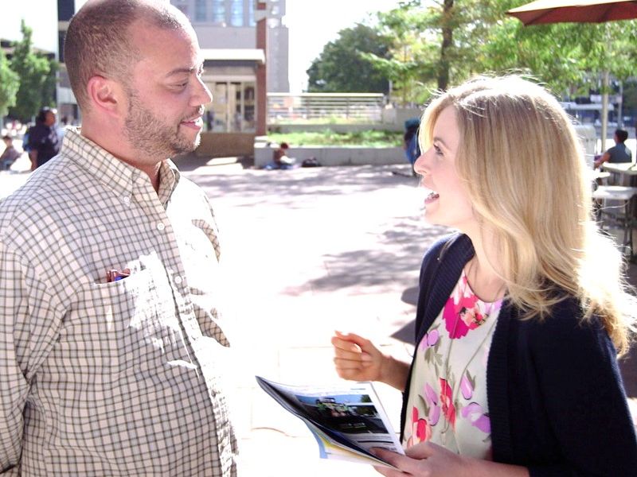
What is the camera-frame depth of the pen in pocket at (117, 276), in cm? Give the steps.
Opposite edges: (106, 277), (130, 271)
Actual size across the line of sight ≈ 6.0 cm
Apparent size = √((130 - 106)² + (277 - 271)²) = 25 px
Focal length ≈ 820 px
Depth = focal length × actual size / apparent size = 820 × 6.0 / 25 = 196.8 cm
